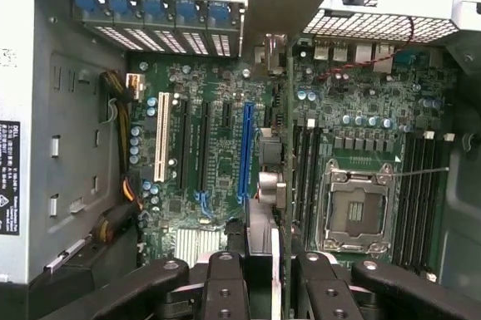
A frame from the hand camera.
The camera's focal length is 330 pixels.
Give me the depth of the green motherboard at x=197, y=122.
0.324 m.
